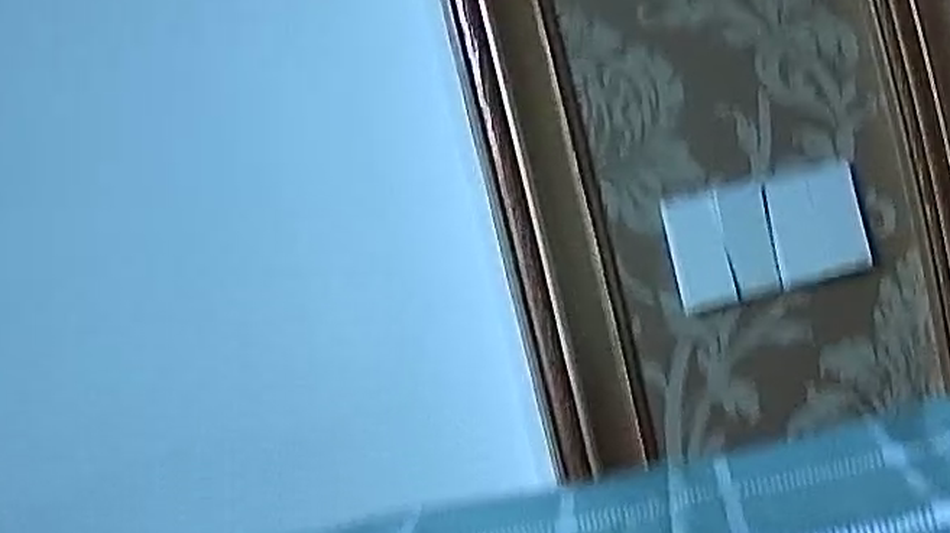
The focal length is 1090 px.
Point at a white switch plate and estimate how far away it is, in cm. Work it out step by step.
Pixel: (814, 201)
Opposite edges: (803, 168), (829, 279)
Size in pixels = sqrt((829 - 803)^2 + (279 - 168)^2) = 114 px
True size ≈ 9.6 cm
Depth = focal length * true size / size in pixels = 1090 * 9.6 / 114 = 91.8 cm
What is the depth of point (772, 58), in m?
0.875
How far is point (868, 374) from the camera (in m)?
0.904
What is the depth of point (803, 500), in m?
0.515
